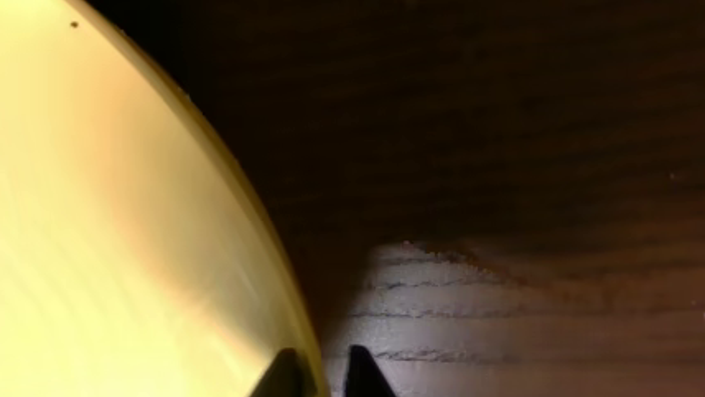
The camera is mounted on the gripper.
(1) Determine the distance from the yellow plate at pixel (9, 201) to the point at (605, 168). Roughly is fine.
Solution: 12 centimetres
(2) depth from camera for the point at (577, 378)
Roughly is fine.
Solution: 12 centimetres
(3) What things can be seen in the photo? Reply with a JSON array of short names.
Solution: ["pale yellow rounded object", "dark tabletop", "black gripper tips"]
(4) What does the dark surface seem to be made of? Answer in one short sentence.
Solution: It seems to be made of wood, as there are grain lines in it.
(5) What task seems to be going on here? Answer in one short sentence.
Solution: The gripper seems to be reaching for the edge of the pale rounded object, perhaps to grasp it.
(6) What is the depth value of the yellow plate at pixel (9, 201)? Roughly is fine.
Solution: 10 centimetres
